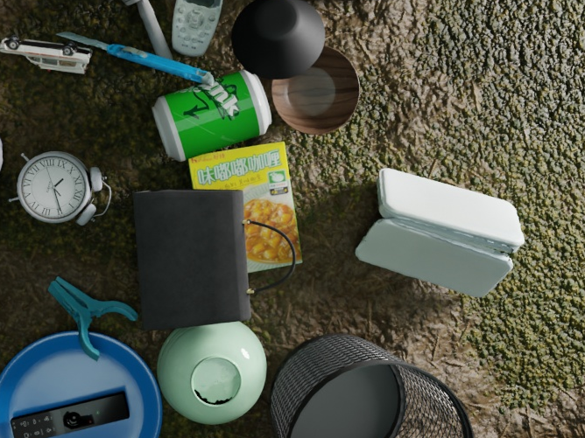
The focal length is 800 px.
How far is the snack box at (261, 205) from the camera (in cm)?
107.9
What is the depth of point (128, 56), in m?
1.018
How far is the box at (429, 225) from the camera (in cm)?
110.9
